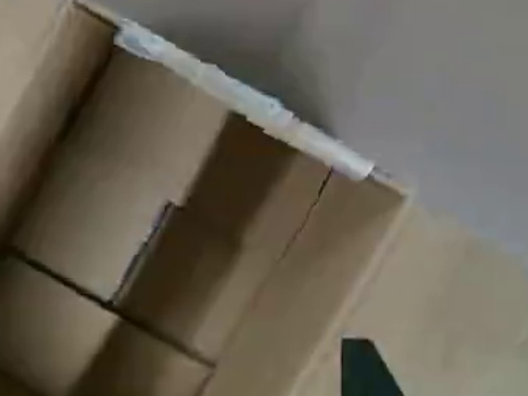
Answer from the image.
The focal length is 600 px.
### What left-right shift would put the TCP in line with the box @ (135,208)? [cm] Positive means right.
-5.4

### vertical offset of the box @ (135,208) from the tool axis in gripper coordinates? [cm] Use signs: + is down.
6.0

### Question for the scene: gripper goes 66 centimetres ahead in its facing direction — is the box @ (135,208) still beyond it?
No

